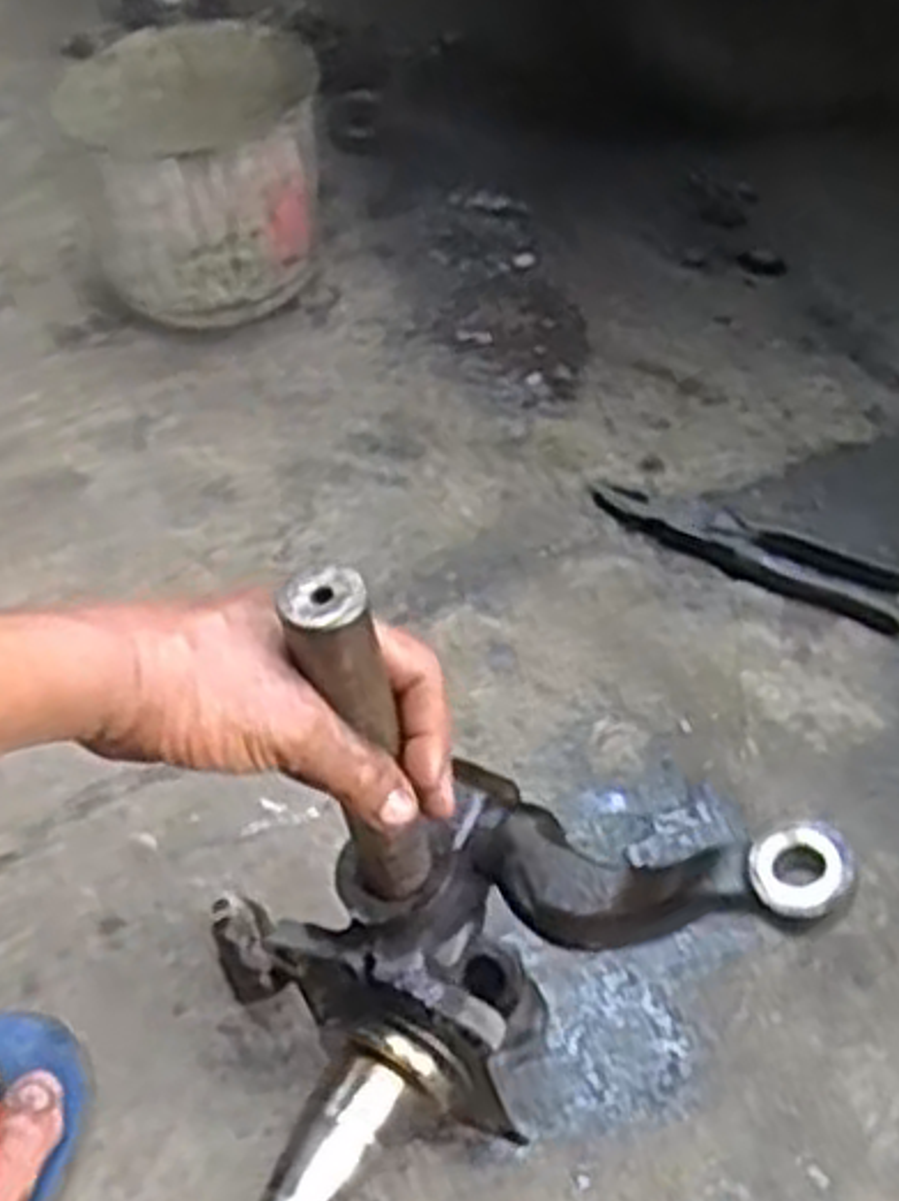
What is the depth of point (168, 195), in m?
0.966
